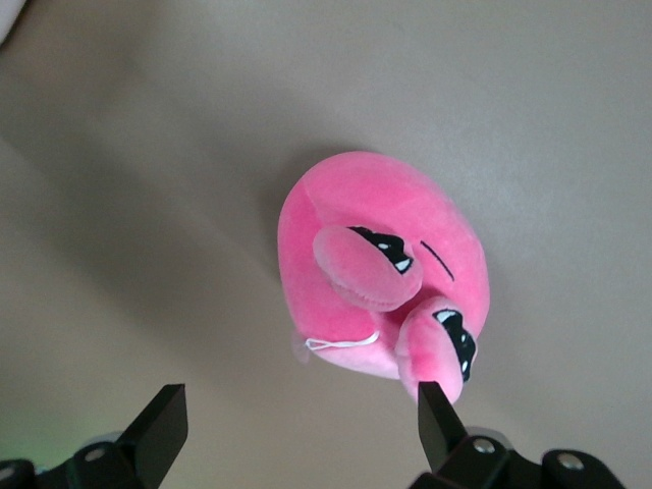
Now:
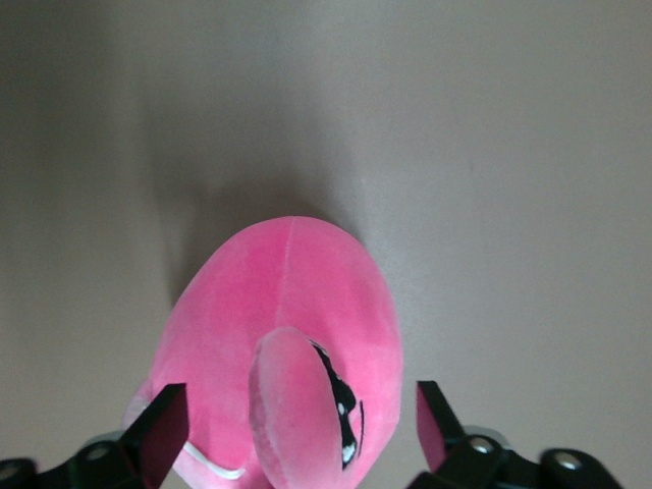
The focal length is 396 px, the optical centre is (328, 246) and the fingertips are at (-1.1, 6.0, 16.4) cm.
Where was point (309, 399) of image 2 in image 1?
[345, 249]
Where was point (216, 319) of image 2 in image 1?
[299, 265]
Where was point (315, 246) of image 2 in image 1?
[323, 176]
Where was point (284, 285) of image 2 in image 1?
[319, 213]
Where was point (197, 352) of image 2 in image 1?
[305, 292]
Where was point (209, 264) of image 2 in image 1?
[279, 241]
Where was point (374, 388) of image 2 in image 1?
[425, 227]
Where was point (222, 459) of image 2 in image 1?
[362, 335]
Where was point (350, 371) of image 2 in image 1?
[397, 228]
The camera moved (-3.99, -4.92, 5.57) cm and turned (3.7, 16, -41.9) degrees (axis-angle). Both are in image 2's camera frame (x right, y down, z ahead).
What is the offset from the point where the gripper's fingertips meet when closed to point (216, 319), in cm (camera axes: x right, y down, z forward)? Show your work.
Same point in image 1: (299, 265)
Lens distortion: small
Corrected for the turn = (299, 265) rotated by (-3.7, -16, 41.9) degrees = (177, 224)
Shift in y = 224 - 319 = -95 px
Pixels from centre = 224 - 246 = -22 px
Depth = (focal length * move down - pixels from centre * move ahead) / shift = (396 * (-4.92) - (-22) * 5.57) / (-95) = (-1948.32 - (-122.54)) / (-95) = -1825.78 / (-95) = 19.2 cm
Right of the camera = (x - centre x) * depth / focal length = (216 - 328) * 19.2 / 396 = -5.4 cm
Down from the camera = (y - centre y) * depth / focal length = (319 - 246) * 19.2 / 396 = 3.5 cm
Offset = (right, down, depth) - fingertips = (-5.4, 3.5, 19.2) - (-1.1, 6.0, 16.4) = (-4.3, -2.5, 2.8) cm
Would closing now pinch that exact spot? no
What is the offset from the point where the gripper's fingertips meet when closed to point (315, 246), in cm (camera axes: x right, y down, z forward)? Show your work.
Same point in image 1: (323, 176)
Lens distortion: small
Corrected for the turn = (323, 176) rotated by (-3.7, -16, 41.9) degrees = (261, 174)
Shift in y = 174 - 246 = -72 px
Pixels from centre = 174 - 246 = -72 px
Depth = (focal length * move down - pixels from centre * move ahead) / shift = (396 * (-4.92) - (-72) * 5.57) / (-72) = (-1948.32 - (-401.04)) / (-72) = -1547.28 / (-72) = 21.5 cm
Right of the camera = (x - centre x) * depth / focal length = (315 - 328) * 21.5 / 396 = -0.7 cm
Down from the camera = (y - centre y) * depth / focal length = (246 - 246) * 21.5 / 396 = 0.0 cm
Offset = (right, down, depth) - fingertips = (-0.7, 0.0, 21.5) - (-1.1, 6.0, 16.4) = (0.4, -6.0, 5.1) cm
Would closing now pinch that exact spot? no
